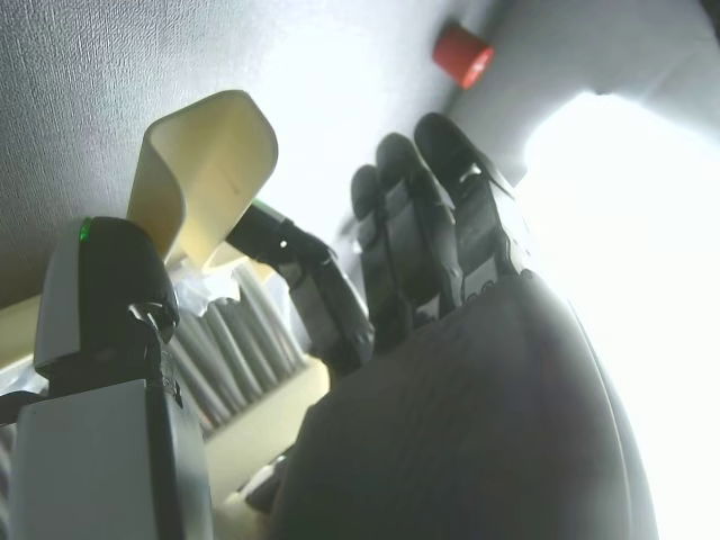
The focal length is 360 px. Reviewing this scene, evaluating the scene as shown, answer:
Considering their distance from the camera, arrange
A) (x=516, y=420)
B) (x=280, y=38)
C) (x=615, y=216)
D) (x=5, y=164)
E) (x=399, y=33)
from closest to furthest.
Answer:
1. (x=516, y=420)
2. (x=5, y=164)
3. (x=280, y=38)
4. (x=399, y=33)
5. (x=615, y=216)

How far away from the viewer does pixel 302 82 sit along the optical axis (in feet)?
0.577

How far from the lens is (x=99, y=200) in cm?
13.7

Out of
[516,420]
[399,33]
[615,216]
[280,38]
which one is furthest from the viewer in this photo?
[615,216]

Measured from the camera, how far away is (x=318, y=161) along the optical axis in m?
0.238

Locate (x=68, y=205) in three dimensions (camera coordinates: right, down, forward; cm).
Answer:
(-11.2, -2.7, 12.9)

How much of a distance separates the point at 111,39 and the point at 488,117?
29.2 cm

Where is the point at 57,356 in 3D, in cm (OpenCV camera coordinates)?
(-5.9, 1.4, 6.5)

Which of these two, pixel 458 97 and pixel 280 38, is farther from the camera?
pixel 458 97

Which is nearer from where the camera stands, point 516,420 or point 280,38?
point 516,420

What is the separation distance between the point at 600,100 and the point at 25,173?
0.331 meters

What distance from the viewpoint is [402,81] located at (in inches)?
9.68

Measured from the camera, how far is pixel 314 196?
0.267 metres

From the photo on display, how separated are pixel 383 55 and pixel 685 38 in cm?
19.4

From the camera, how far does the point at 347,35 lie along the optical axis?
17.6 centimetres

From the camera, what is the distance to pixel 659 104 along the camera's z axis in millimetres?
246

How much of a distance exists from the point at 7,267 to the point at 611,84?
0.354 metres

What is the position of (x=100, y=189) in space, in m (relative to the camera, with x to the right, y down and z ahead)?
(-0.104, -0.034, 0.135)

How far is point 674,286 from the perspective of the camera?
311 mm

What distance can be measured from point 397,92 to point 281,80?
0.110 m

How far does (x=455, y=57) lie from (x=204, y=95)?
0.581 feet

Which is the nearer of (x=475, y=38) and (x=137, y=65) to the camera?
(x=137, y=65)

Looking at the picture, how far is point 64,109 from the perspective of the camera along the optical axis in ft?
0.350
